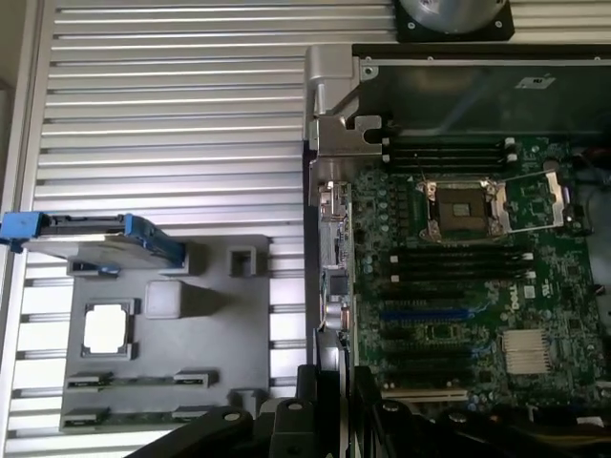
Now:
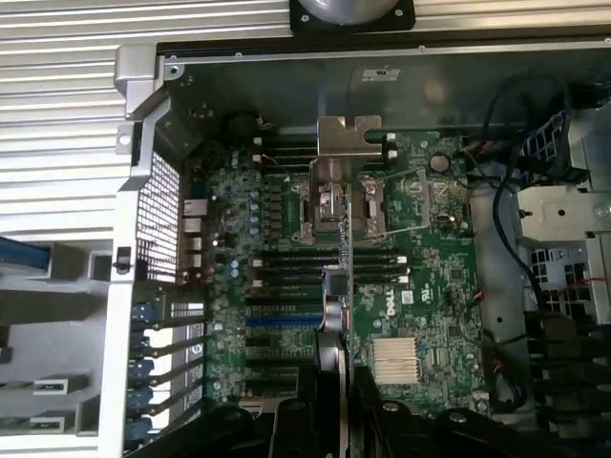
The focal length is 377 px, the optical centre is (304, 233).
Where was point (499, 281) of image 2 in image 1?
[608, 277]
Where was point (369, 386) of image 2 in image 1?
on the gripper
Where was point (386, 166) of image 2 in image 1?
[503, 169]
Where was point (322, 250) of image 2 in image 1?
[448, 247]
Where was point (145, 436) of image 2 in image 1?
hidden
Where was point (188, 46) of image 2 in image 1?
[379, 48]
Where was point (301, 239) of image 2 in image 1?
[428, 236]
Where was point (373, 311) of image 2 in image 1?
[499, 305]
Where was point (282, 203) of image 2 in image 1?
[407, 202]
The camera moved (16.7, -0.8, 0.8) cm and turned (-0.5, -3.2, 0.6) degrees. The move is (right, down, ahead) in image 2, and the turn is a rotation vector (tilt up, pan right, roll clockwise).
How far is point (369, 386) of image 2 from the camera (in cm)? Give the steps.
Same point in image 1: it moves with the camera, so can't triangulate
Depth: about 11.7 cm
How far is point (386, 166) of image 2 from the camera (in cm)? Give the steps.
Same point in image 1: (503, 169)
Lens distortion: small
Corrected for the turn = (503, 169) rotated by (0.5, 3.2, -0.6) degrees = (530, 161)
Parallax in x = 530 - 386 = 144 px
Pixels from centre = 530 - 304 = 226 px
Depth = (focal length * move right - pixels from centre * move ahead) / parallax = (377 * 16.7 - 226 * 0.8) / 144 = (6295.9 - 180.8) / 144 = 6115.1 / 144 = 42.5 cm
